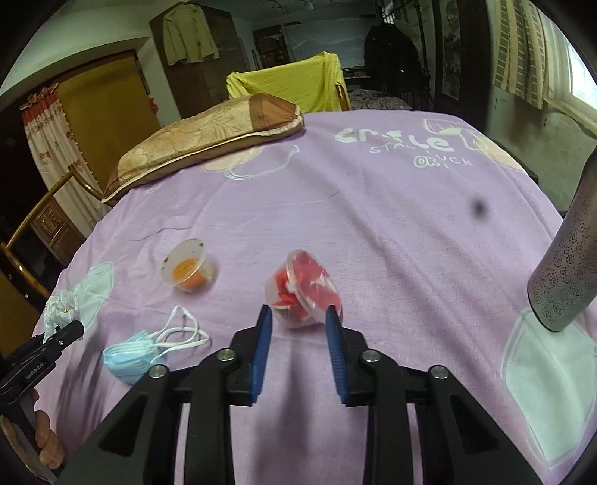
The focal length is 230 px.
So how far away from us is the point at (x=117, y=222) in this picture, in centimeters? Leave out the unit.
38.1
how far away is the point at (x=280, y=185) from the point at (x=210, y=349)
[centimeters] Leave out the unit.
23.4
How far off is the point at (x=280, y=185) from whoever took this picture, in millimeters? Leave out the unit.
315
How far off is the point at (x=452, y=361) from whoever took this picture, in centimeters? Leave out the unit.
11.9
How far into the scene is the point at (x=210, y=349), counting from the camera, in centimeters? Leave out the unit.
16.5
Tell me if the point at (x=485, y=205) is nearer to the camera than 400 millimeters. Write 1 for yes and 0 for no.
1
